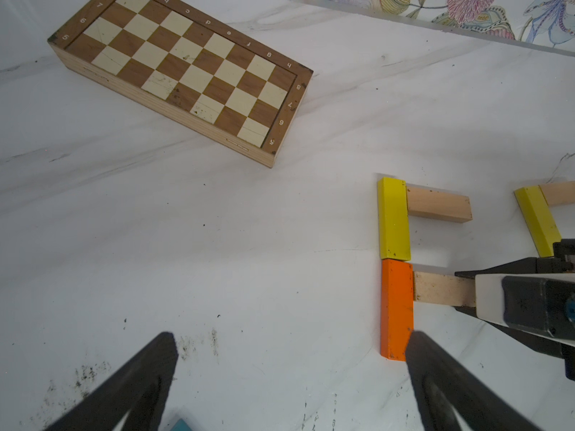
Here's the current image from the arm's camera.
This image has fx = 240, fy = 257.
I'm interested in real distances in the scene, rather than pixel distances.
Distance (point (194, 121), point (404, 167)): 256 millimeters
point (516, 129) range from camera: 370 millimeters
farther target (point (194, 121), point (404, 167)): Point (404, 167)
